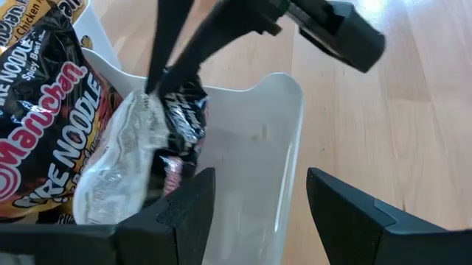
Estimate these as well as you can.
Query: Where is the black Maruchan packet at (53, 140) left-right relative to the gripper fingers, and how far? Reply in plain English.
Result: That's 5.0 inches left.
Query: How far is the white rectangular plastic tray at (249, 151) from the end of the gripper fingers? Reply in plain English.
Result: It's 4.6 inches.
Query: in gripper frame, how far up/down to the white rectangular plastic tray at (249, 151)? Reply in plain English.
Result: Go 1.4 inches down.
